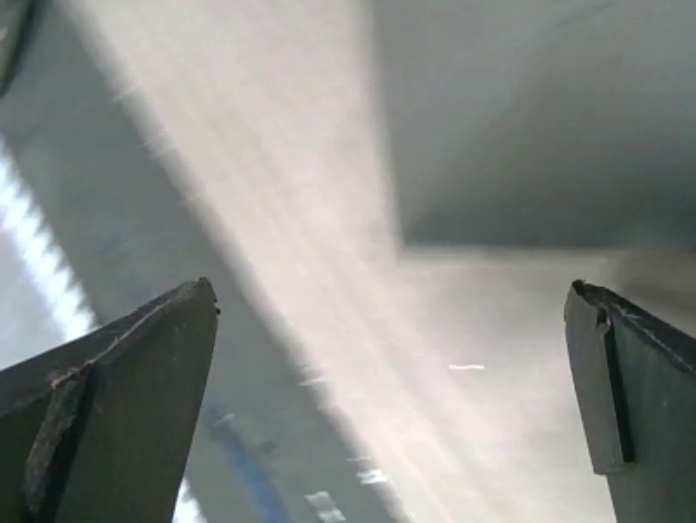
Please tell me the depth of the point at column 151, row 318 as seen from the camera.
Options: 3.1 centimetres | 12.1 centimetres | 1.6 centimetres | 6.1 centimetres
12.1 centimetres

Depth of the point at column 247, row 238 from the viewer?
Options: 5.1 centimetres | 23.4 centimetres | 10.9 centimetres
23.4 centimetres

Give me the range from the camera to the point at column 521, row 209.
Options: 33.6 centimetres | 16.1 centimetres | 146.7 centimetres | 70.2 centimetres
16.1 centimetres

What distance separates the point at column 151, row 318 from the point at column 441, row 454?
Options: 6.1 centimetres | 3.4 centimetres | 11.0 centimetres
11.0 centimetres

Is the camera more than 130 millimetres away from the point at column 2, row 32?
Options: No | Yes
Yes

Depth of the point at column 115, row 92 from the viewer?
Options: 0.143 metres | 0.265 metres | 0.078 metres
0.265 metres

